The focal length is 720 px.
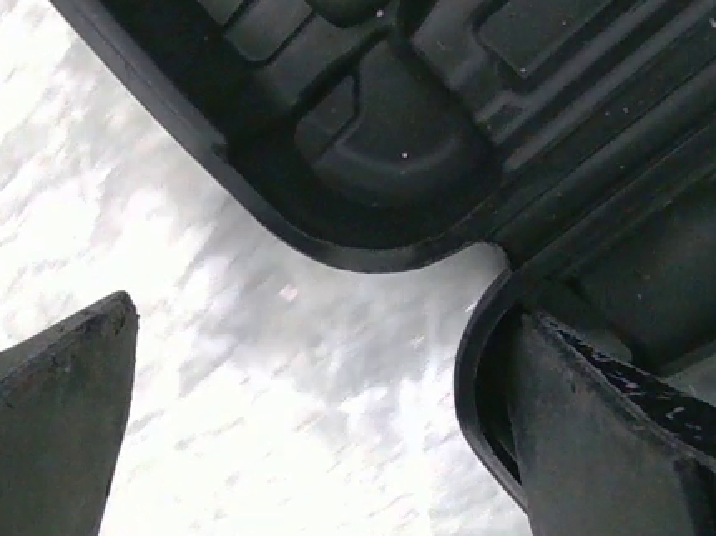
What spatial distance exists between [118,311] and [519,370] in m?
0.075

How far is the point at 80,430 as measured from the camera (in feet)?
0.382

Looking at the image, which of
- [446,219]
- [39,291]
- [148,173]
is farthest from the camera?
[39,291]

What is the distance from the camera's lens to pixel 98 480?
12.6 cm

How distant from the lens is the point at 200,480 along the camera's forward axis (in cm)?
20.6

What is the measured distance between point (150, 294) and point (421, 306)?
7.1 centimetres

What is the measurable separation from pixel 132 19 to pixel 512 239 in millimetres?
84

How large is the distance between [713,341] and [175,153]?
0.403ft

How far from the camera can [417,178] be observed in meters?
0.149

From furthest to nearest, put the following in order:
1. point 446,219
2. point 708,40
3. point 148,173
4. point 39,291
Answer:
point 39,291, point 148,173, point 446,219, point 708,40

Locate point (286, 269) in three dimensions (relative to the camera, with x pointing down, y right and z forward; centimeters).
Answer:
(0.0, -1.7, 17.4)

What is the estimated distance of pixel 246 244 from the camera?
174mm

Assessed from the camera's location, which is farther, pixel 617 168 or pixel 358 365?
pixel 358 365

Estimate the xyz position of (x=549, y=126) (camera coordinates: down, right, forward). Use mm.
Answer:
(-25, 34, 128)

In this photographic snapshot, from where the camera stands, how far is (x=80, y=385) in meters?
0.116

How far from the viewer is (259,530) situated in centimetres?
20.8

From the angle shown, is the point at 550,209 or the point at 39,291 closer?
the point at 550,209

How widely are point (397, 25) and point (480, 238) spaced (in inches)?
1.80

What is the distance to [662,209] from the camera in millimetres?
127

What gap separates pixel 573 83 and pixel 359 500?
0.404 feet

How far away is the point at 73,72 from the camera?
0.552 feet

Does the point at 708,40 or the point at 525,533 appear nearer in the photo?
the point at 708,40

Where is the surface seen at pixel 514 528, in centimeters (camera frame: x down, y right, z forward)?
(6.6, 4.0, 18.6)
